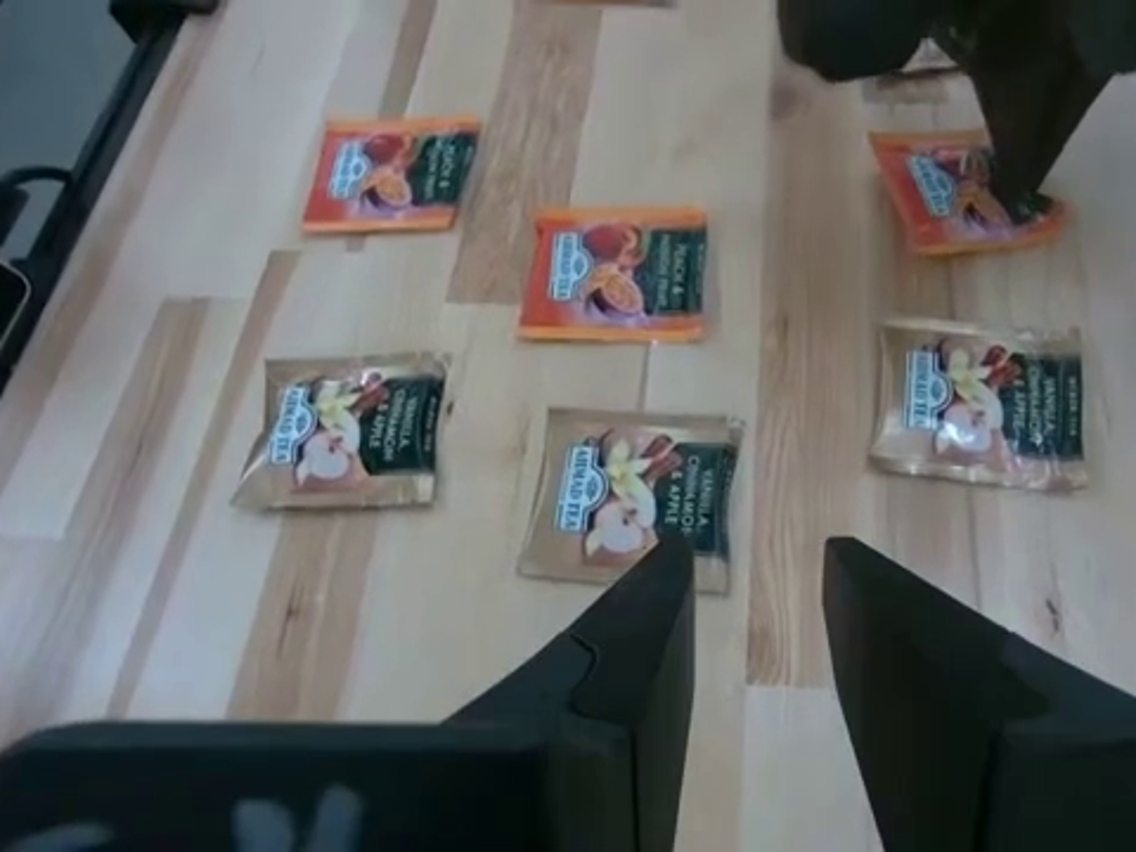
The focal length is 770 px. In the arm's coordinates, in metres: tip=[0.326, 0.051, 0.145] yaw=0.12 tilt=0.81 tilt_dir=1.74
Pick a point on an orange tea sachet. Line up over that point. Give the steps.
Orange tea sachet: pixel (618, 268)
Where the gripper would land: (747, 696)
Gap right in the picture ≈ -0.048 m
Gap up in the picture ≈ 0.169 m
Picture right, in the arm's axes = (cos(yaw), sin(yaw)) = (cos(0.12), sin(0.12)) = (0.993, 0.120)
Picture up, in the arm's axes = (-sin(yaw), cos(yaw)) = (-0.120, 0.993)
Move = gap right · picture right + gap up · picture up = -0.048 · (0.993, 0.120) + 0.169 · (-0.120, 0.993) = (-0.068, 0.162) m
Target = tip + move = (0.326, 0.051) + (-0.068, 0.162) = (0.258, 0.213) m
Length of the move = √((-0.068)² + 0.162²) = 0.176 m
Lined up before moving (within 0.02 m)? 0.176 ≥ 0.02, so no
